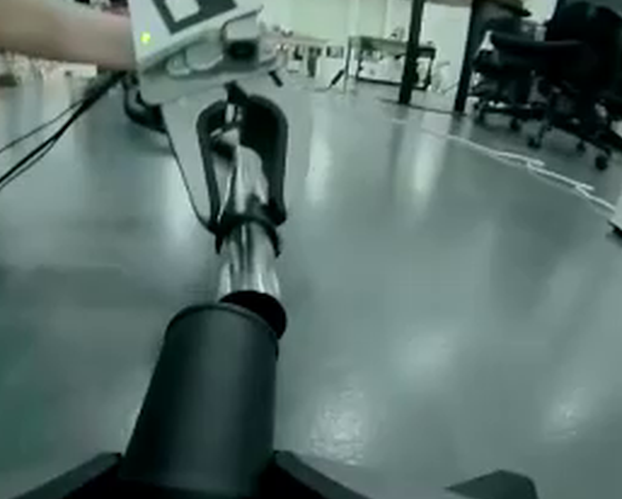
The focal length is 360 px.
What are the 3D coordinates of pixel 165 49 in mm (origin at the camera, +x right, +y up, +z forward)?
(-87, 132, 212)

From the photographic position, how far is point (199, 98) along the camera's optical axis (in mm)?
251

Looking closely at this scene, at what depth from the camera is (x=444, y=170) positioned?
0.826 meters

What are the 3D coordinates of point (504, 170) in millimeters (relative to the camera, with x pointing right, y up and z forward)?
(495, 200, 937)

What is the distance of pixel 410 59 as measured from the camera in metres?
2.046

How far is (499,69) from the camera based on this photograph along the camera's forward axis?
272.1cm

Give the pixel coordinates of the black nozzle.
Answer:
[206,398]

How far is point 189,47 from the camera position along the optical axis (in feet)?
0.739

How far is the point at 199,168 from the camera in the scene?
259 mm

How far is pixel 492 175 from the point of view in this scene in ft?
2.858

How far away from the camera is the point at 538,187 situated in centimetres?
86.1

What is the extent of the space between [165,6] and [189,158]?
106 mm
